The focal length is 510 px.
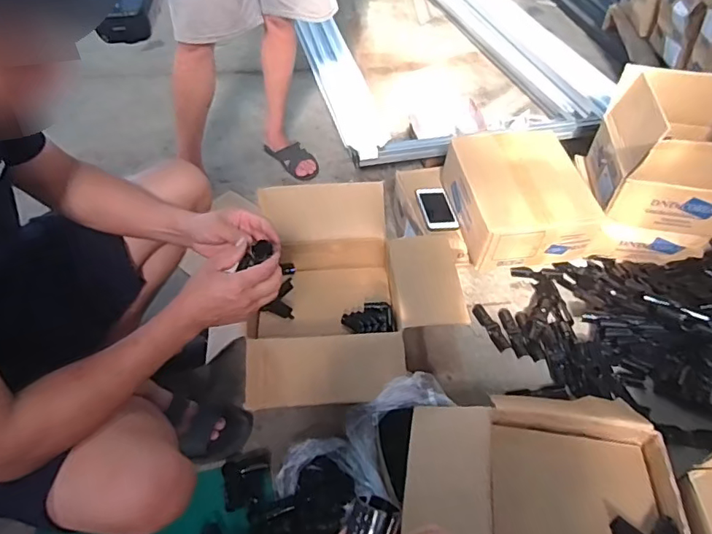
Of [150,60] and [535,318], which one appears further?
[150,60]

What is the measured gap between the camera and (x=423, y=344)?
3.722 ft

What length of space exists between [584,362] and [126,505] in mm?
886

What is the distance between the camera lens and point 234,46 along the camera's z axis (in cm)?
207.9

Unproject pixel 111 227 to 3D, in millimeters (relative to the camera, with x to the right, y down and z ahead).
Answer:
(-400, -64, 832)

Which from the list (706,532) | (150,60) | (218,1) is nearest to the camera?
(706,532)

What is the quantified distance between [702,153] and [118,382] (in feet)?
3.727

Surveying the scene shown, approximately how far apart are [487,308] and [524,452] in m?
0.419

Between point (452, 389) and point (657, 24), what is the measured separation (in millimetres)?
1607

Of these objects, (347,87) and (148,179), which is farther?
(347,87)

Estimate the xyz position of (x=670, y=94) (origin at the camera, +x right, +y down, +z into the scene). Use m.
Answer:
(0.801, -0.440, 1.297)

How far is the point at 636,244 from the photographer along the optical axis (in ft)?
4.143

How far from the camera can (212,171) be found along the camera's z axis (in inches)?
60.24

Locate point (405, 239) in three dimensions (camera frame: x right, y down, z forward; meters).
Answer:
(0.115, -0.064, 1.188)

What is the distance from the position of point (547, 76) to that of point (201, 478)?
156.6 cm

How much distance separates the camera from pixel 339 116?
1.544m

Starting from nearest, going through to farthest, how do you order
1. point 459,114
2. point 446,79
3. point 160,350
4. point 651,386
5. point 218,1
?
1. point 160,350
2. point 651,386
3. point 218,1
4. point 459,114
5. point 446,79

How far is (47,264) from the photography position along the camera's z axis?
2.648ft

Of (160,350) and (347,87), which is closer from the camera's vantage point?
(160,350)

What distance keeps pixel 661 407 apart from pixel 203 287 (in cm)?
92.7

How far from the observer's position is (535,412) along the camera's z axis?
3.101 feet

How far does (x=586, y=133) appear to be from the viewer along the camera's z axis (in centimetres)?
147.6

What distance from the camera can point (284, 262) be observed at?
1200 mm
